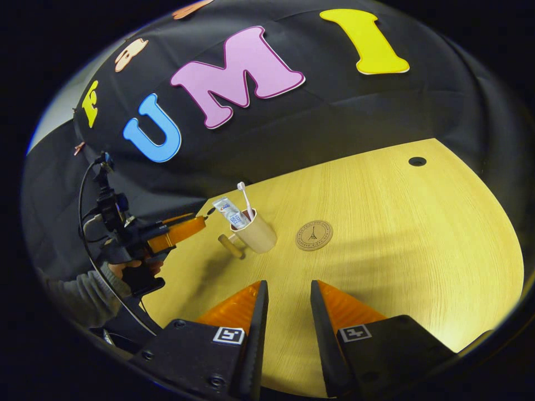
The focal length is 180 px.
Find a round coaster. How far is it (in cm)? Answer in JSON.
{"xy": [315, 234], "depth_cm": 39.1}
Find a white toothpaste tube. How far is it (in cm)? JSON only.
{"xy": [223, 205], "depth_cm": 38.1}
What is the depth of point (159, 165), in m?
0.670
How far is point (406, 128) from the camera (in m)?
0.438
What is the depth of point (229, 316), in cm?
8.9
